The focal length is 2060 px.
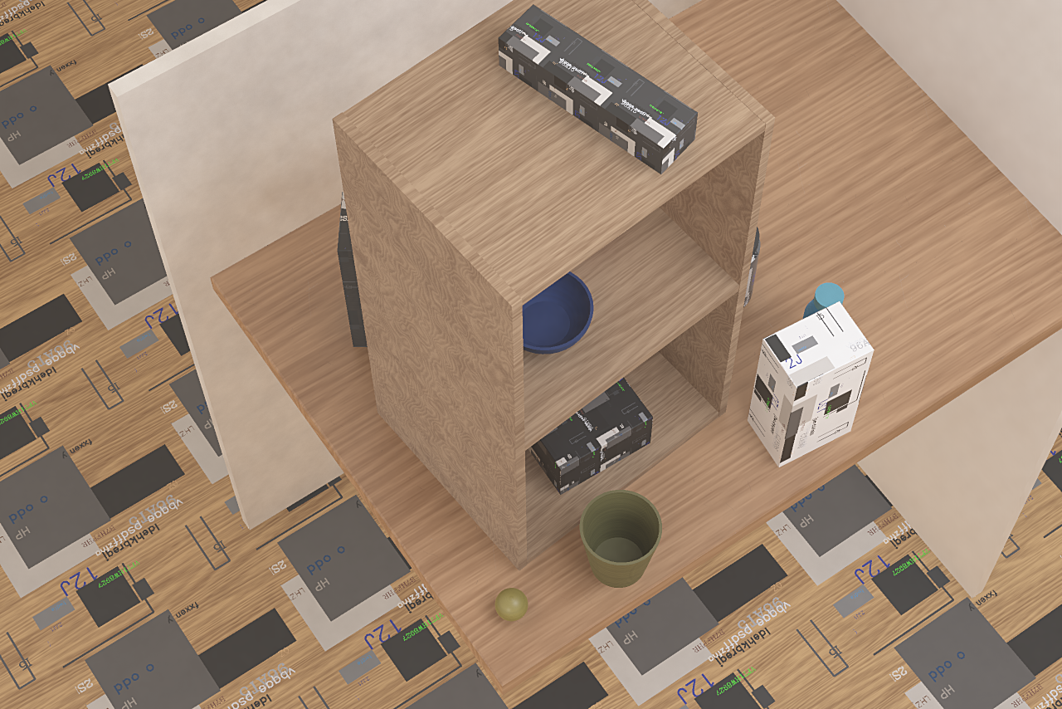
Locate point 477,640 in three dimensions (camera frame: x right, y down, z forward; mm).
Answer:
(-54, 290, 2089)

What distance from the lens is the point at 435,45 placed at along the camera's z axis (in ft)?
7.975

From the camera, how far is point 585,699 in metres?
2.988

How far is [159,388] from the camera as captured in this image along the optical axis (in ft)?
10.625

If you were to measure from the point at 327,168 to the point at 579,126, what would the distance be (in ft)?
2.654

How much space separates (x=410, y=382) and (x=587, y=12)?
438mm

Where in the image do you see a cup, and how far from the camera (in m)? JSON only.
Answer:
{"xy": [620, 536], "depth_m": 2.138}

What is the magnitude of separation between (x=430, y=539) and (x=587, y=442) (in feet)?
0.635

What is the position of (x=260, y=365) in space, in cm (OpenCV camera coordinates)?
(-36.2, 1.5, 275.9)

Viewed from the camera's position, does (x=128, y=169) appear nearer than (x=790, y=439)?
No

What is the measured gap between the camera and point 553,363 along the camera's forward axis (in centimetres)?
192.9

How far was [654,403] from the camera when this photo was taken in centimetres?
220.7

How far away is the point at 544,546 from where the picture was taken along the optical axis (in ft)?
6.980

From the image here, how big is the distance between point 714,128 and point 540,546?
0.571 meters

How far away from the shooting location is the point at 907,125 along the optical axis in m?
2.392

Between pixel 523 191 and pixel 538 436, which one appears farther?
pixel 538 436

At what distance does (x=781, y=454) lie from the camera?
7.064ft

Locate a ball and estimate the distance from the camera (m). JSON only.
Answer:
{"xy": [511, 604], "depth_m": 2.073}

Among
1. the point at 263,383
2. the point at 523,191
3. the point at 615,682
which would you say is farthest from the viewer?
the point at 615,682
